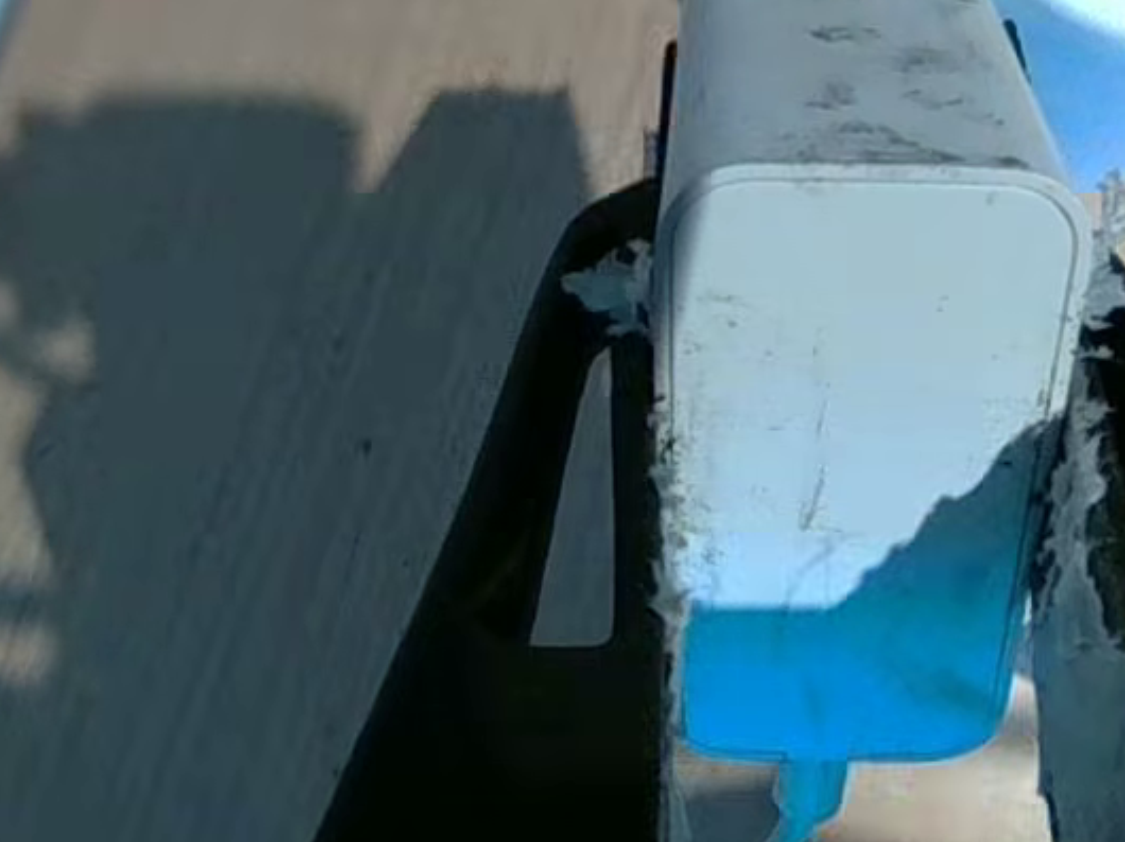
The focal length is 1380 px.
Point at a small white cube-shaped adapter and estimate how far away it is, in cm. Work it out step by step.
Location: (875, 221)
Edge pixels: (656, 348), (1070, 362)
Apparent span = √((1070 − 656)² + (362 − 348)²) = 414 px
Physical span ≈ 2.9 cm
Depth = focal length × physical span ÷ apparent span = 1380 × 2.9 ÷ 414 = 9.7 cm
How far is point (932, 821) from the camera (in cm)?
25.8
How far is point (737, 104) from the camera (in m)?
0.099
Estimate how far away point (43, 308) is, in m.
0.270
